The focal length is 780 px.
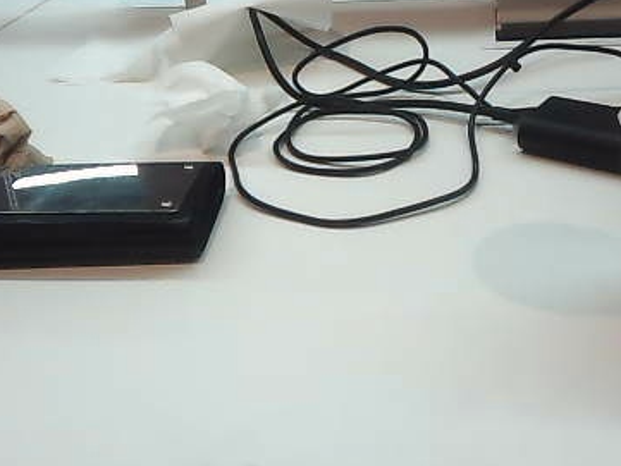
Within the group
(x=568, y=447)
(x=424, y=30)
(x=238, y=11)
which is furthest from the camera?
(x=424, y=30)

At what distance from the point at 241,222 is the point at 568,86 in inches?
11.03

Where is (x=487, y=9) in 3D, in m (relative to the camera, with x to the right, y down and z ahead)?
(0.170, -0.215, 0.744)

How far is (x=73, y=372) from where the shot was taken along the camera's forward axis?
14.03 inches

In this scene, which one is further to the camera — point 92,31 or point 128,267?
point 92,31

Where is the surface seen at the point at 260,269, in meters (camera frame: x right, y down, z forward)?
(-0.026, 0.019, 0.412)

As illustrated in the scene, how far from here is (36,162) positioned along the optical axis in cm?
52.0

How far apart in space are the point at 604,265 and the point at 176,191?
0.229 m

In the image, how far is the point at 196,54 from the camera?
2.125 ft

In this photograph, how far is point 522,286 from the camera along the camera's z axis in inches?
14.93

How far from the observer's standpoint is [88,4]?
2.964 ft

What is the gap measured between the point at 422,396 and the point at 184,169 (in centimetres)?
21.2

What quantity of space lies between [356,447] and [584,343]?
0.112 metres

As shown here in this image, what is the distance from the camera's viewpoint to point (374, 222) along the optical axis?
440mm

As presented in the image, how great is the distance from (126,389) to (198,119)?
250mm

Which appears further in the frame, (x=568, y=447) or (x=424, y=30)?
(x=424, y=30)

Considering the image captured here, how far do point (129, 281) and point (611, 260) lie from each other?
24.6cm

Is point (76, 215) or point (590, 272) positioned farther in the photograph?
point (76, 215)

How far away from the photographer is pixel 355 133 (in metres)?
0.542

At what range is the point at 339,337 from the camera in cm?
35.9

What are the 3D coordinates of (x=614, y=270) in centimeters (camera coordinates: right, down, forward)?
(14.8, 1.8, 38.2)

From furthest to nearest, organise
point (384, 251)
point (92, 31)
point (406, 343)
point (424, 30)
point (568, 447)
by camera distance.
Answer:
point (92, 31), point (424, 30), point (384, 251), point (406, 343), point (568, 447)

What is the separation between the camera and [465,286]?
0.382 metres
